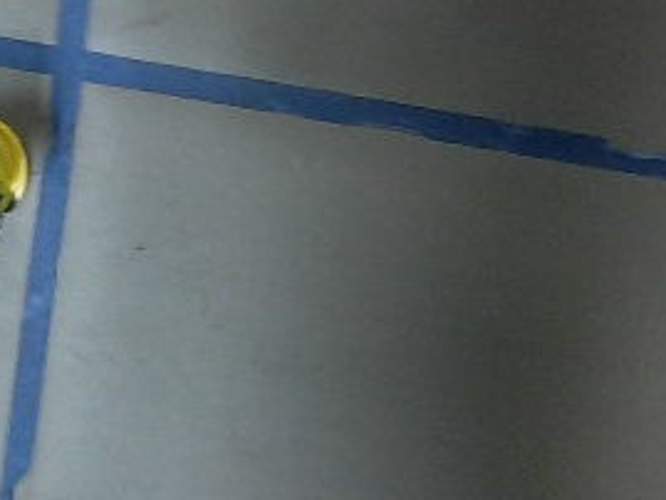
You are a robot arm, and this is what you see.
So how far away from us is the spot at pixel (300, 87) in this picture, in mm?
377
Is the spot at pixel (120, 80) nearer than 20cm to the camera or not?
No.
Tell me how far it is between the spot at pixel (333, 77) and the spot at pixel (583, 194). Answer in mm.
91
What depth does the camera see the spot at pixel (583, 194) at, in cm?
39.4
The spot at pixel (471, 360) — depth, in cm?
40.8
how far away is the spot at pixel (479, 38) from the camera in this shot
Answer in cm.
37.7
